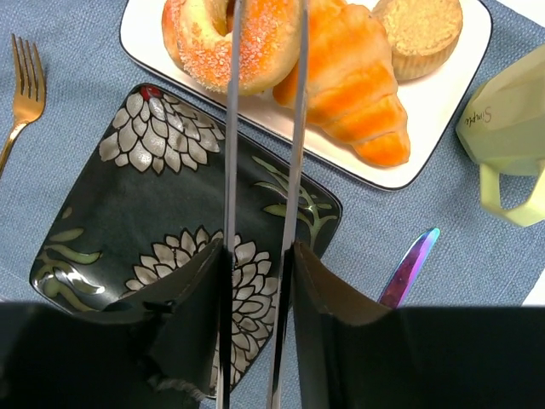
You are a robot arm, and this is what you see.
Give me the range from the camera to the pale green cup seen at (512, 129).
19.5 cm.
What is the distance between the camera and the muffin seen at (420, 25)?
22.2 cm.
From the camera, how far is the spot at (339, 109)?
21.4 cm.
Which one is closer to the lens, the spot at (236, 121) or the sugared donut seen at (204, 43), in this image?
The sugared donut seen at (204, 43).
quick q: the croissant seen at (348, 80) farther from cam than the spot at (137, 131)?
No.
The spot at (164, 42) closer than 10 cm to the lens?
No.
